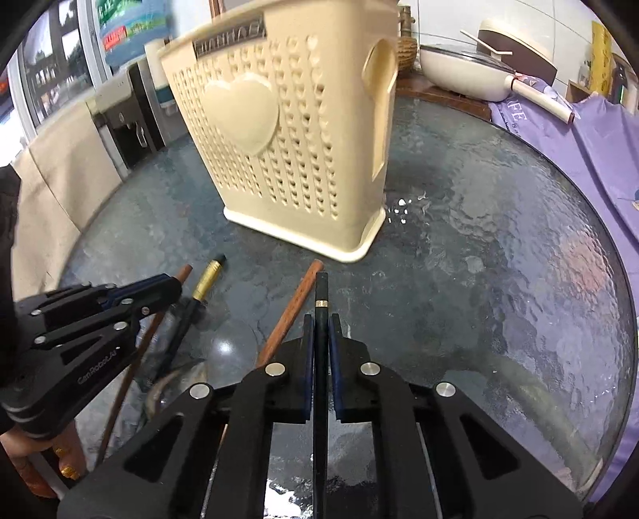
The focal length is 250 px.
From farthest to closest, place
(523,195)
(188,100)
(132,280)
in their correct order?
(523,195) > (132,280) > (188,100)

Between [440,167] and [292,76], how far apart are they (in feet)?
0.711

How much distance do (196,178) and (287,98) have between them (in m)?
0.233

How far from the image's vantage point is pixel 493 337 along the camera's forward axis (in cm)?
12.0

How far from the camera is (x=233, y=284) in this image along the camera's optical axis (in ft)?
0.542

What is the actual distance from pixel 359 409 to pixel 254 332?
0.096 m

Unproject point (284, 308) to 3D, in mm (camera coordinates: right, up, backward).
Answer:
(-22, -32, -150)

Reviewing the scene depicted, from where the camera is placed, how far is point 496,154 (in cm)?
25.9

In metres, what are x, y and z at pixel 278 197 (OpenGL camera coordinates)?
(-0.026, 0.038, -0.152)

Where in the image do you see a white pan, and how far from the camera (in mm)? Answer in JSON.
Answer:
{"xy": [471, 76], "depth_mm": 377}

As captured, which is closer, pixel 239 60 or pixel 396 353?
pixel 239 60

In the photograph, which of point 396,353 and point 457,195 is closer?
point 396,353

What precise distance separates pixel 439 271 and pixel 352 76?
0.133 m

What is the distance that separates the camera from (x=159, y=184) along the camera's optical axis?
28.6 cm

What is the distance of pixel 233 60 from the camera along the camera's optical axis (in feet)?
0.274

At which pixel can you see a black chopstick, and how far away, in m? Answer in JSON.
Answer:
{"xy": [320, 290], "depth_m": 0.136}

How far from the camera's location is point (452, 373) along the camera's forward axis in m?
0.112

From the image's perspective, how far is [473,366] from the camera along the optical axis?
11.1cm

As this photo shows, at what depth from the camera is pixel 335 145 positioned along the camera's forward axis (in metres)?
0.102
